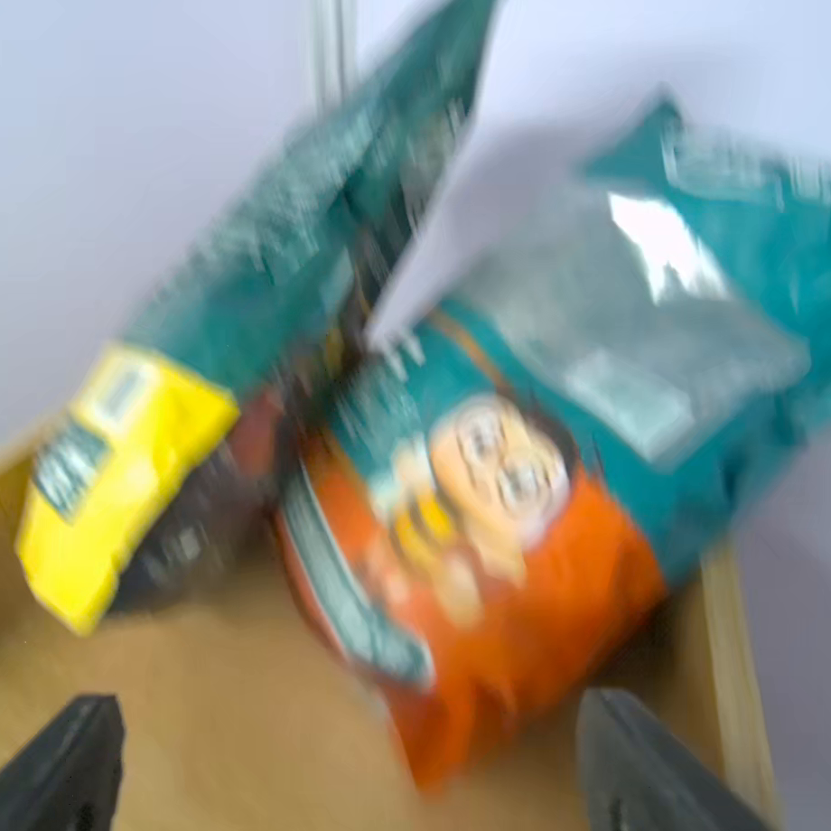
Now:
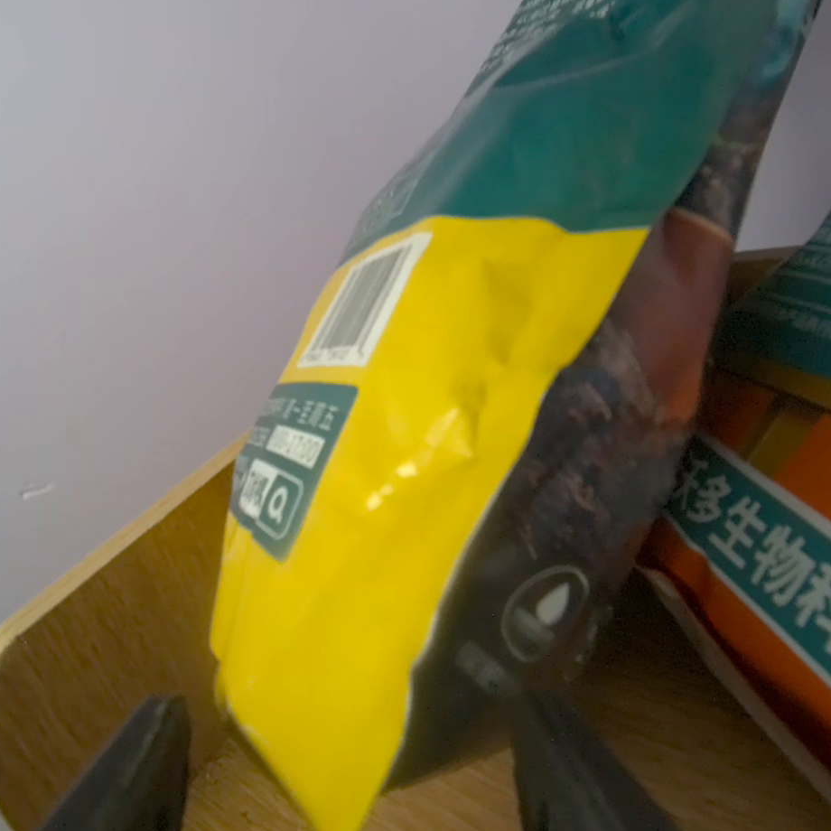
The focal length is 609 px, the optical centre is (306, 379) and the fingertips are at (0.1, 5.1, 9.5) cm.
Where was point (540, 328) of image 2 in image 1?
[193, 439]
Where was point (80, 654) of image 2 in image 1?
out of view
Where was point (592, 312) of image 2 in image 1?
[215, 440]
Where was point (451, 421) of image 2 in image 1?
[150, 472]
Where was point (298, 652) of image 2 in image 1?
[76, 567]
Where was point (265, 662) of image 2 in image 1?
[58, 572]
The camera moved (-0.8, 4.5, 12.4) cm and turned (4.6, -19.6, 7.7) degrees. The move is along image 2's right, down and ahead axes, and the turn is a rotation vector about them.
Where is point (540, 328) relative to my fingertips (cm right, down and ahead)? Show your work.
Same point in image 1: (193, 439)
Lens distortion: small, but non-square pixels can throw off triangulation
Estimated depth ≈ 8.6 cm
Right of the camera = (x − centre x) × depth / focal length = (540 − 306) × 8.6 / 609 = 3.3 cm
Down from the camera = (y − centre y) × depth / focal length = (328 − 379) × 8.6 / 609 = -0.7 cm
From the fingertips = (right, down, depth) − fingertips = (3.3, -0.7, 8.6) − (0.1, 5.1, 9.5) = (3.2, -5.8, -0.9) cm
Between the fingers? no
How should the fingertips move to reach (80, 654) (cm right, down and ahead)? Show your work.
Same point in image 1: out of view, so can't triangulate
Estimated depth ≈ 17.0 cm
Right of the camera ≈ -6.3 cm
Down from the camera ≈ 7.2 cm
From the fingertips = (right, down, depth) − fingertips = (-6.3, 7.2, 17.0) − (0.1, 5.1, 9.5) = (-6.4, 2.1, 7.5) cm
Between the fingers? no
